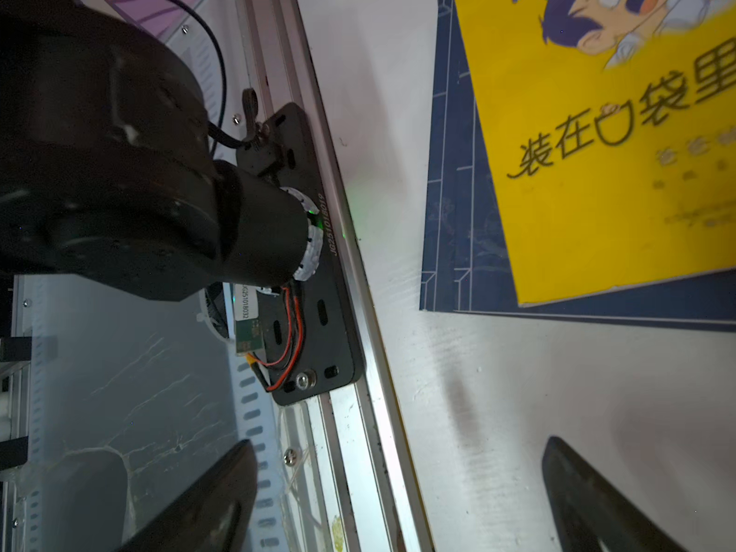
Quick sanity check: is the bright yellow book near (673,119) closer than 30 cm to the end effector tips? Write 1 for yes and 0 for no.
1
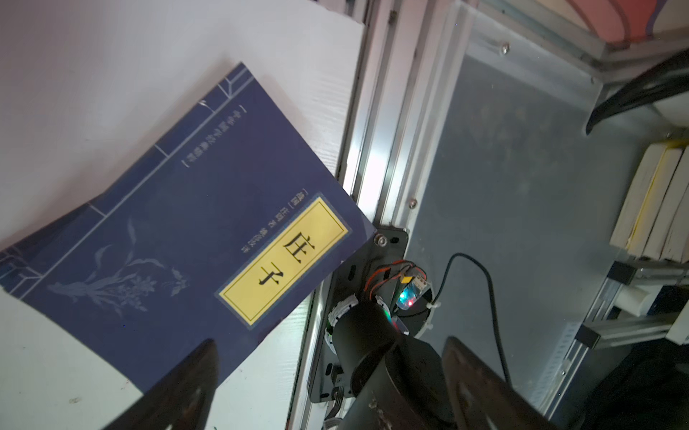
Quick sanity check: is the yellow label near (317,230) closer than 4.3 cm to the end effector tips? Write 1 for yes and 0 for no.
0
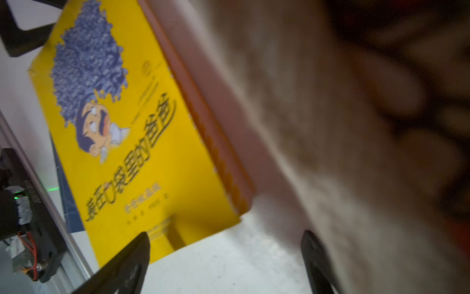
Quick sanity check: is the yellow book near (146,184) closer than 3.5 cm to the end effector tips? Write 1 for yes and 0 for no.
0
